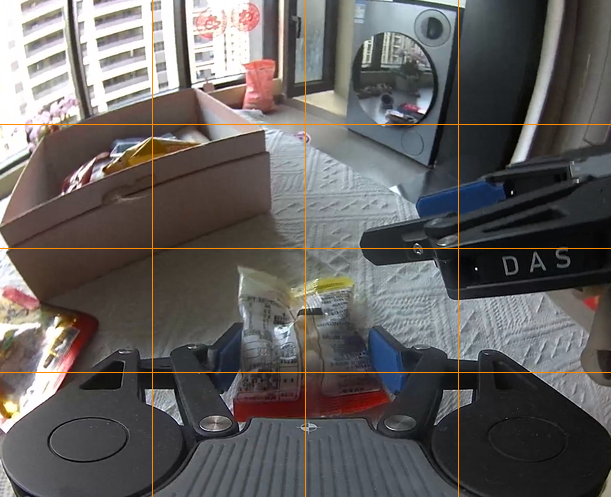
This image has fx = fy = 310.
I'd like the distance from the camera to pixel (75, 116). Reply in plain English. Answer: From the viewpoint of this photo, pixel (75, 116) is 141.6cm away.
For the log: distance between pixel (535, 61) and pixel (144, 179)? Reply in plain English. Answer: The direct distance between pixel (535, 61) and pixel (144, 179) works out to 139.3cm.
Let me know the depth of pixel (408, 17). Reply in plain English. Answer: Pixel (408, 17) appears at a camera distance of 110.9cm.
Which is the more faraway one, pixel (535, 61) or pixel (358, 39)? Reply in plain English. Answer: In this photo, of pixel (535, 61) and pixel (358, 39), the more distant one is pixel (358, 39).
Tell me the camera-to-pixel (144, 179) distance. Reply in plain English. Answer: The camera sees pixel (144, 179) at a depth of 17.3cm.
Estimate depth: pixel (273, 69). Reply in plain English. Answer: The depth of pixel (273, 69) is 193.6cm.
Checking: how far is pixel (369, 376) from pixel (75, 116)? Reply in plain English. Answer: From pixel (369, 376) to pixel (75, 116) it is 213.2cm.
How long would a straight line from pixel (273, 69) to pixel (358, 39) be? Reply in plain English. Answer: Pixel (273, 69) and pixel (358, 39) are 75.2cm apart.
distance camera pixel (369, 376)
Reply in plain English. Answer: Looking through the camera, pixel (369, 376) is about 11.7cm away.
